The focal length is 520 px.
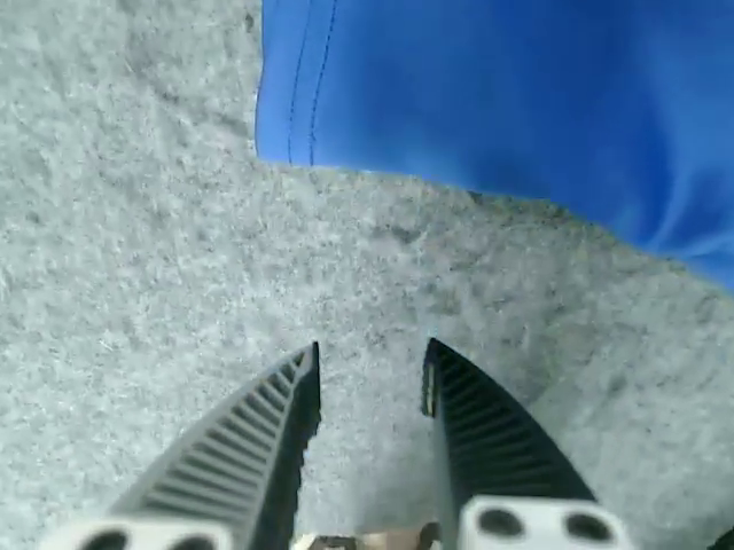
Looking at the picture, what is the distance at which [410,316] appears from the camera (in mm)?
199

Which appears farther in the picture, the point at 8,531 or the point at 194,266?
the point at 8,531

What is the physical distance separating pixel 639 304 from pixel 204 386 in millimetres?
174

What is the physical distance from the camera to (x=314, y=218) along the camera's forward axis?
0.182m

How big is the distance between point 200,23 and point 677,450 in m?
0.259

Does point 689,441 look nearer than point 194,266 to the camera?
No

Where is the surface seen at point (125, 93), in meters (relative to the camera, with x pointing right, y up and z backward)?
(-0.075, 0.058, -0.164)

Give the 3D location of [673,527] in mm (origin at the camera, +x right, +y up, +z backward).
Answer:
(155, -126, -260)

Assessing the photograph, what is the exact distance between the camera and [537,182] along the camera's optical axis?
0.178 meters

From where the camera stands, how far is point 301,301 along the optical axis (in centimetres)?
19.5

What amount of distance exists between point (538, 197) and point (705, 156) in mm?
54

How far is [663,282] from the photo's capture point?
19.7cm

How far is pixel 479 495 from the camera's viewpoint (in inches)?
3.20

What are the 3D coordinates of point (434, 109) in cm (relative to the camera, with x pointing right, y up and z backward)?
(2.2, 5.4, -16.7)

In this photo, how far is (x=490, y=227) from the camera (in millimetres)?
186

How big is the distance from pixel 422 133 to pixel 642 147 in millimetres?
73

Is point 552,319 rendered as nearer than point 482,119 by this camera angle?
No

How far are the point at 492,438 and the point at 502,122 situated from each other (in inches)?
4.38

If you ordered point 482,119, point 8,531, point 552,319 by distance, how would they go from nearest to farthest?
1. point 482,119
2. point 552,319
3. point 8,531

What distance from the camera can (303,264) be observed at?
18.9 cm

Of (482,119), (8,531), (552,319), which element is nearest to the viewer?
(482,119)

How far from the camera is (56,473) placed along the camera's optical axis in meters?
0.227

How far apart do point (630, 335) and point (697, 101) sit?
0.293ft
